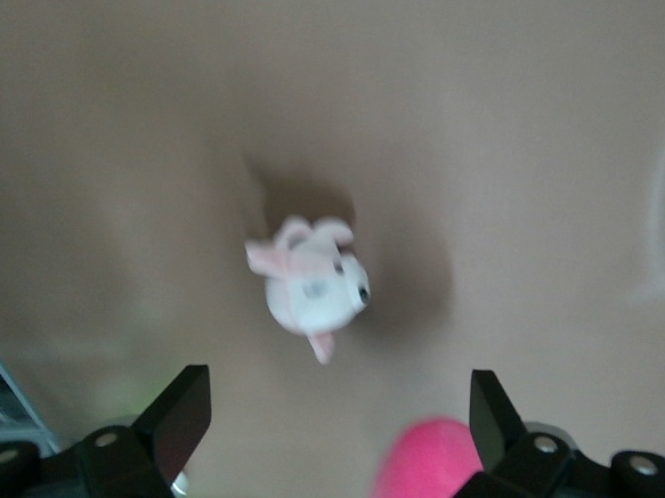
Sideways move to line up with the toy seen at column 317, row 287, please.
a. 47 mm to the right
b. 47 mm to the left
Answer:
b.
If the gripper were to line up with the ear seen at column 323, row 343, would it shift left or right?
a. right
b. left
Answer:
b.
